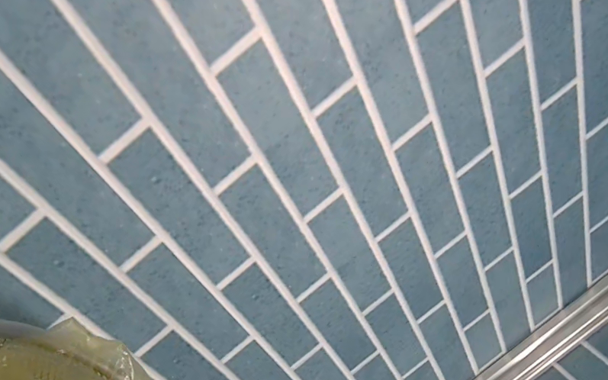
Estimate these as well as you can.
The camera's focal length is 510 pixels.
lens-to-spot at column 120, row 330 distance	368 mm
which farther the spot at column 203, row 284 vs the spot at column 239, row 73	the spot at column 203, row 284
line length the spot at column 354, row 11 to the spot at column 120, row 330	260 mm
